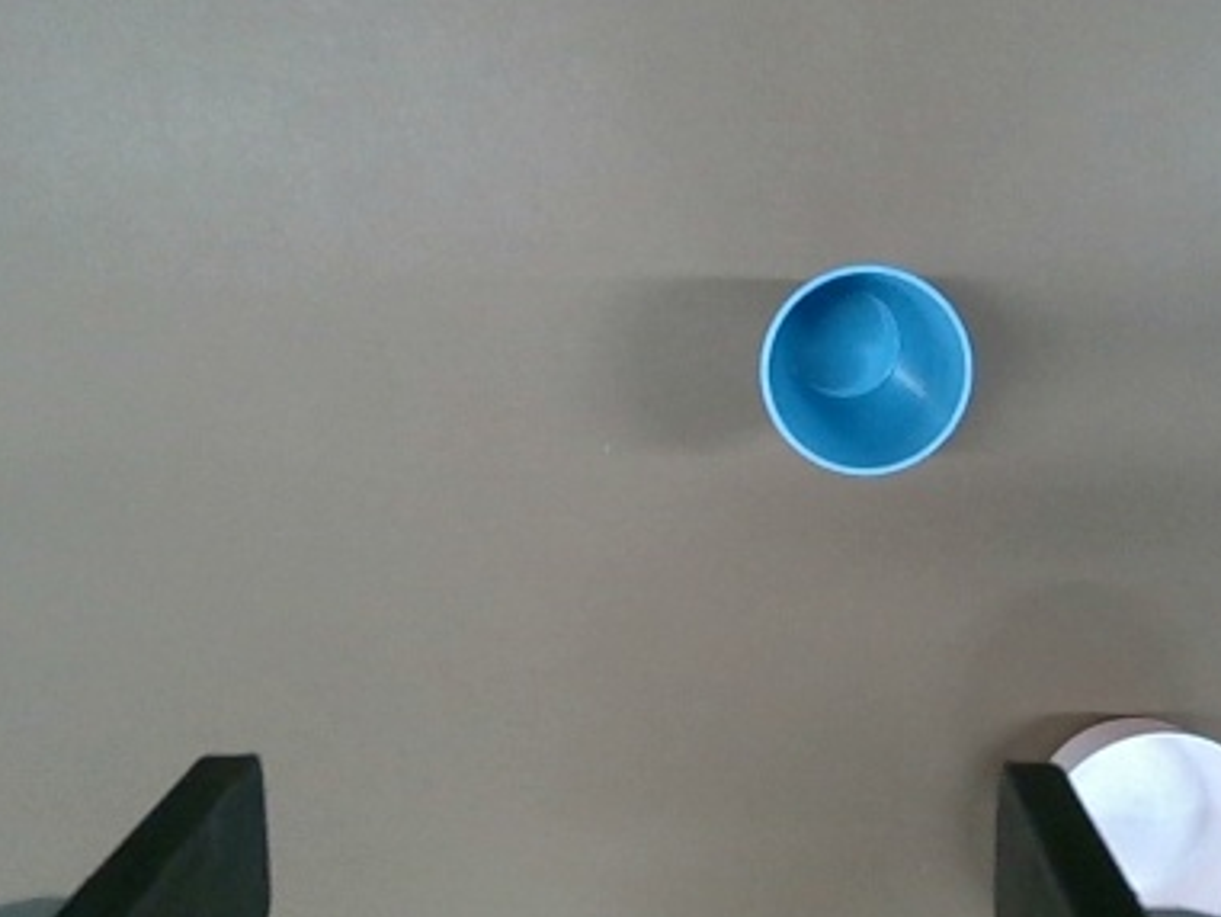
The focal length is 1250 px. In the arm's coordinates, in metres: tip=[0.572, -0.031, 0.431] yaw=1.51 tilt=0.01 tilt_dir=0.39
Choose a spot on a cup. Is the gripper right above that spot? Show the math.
Cup: pixel (866, 373)
Where the gripper would land: (684, 405)
Gap right in the picture ≈ 0.087 m
Gap up in the picture ≈ 0.016 m
Picture right, in the arm's axes = (cos(yaw), sin(yaw)) = (cos(1.51), sin(1.51)) = (0.061, 0.998)
Picture up, in the arm's axes = (-sin(yaw), cos(yaw)) = (-0.998, 0.061)
Move = gap right × picture right + gap up × picture up = 0.087 × (0.061, 0.998) + 0.016 × (-0.998, 0.061) = (-0.011, 0.088) m
Goal = tip + move = (0.572, -0.031) + (-0.011, 0.088) = (0.561, 0.057) m
Distance to move = √((-0.011)² + 0.088²) = 0.089 m
Lined up (within 0.02 m)? 0.089 ≥ 0.02, so no
